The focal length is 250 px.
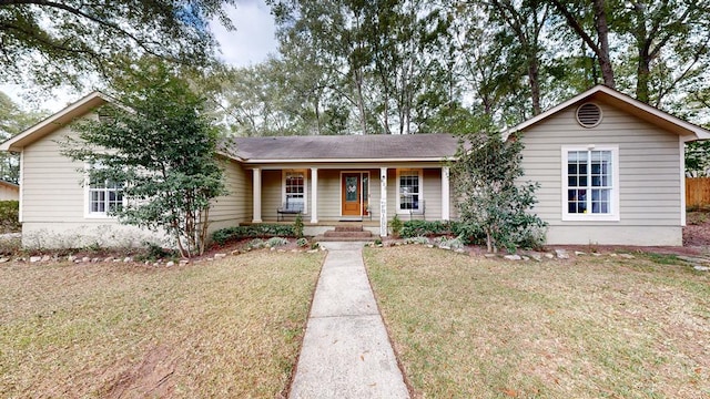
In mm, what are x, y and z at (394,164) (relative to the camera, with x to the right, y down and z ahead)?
(1389, -1232, 8828)

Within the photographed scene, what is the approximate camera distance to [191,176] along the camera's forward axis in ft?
18.3

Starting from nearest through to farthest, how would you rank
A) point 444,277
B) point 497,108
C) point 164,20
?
point 444,277 → point 164,20 → point 497,108

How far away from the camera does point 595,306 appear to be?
339 cm

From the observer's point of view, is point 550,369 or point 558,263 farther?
point 558,263

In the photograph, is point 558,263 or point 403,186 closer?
point 558,263

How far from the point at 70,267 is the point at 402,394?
24.7ft

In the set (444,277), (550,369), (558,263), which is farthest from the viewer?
(558,263)

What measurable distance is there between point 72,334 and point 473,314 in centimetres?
473

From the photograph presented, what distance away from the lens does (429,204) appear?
9.73 meters

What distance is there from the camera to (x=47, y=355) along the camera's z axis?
2508 millimetres

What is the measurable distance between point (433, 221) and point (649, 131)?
6103 mm

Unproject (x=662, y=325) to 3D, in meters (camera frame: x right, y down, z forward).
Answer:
(3.62, 1.48, 2.95)

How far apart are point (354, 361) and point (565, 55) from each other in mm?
18912

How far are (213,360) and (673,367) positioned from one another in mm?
4207

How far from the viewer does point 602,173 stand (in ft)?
22.4

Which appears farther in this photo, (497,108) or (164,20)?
(497,108)

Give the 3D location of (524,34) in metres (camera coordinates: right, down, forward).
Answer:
(9.52, -9.27, 14.09)

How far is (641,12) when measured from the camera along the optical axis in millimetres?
10391

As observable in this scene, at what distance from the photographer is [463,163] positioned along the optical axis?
655 cm

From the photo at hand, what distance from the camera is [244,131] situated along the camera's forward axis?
22.1 meters

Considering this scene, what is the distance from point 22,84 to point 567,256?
17.9 meters

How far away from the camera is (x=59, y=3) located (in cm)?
742
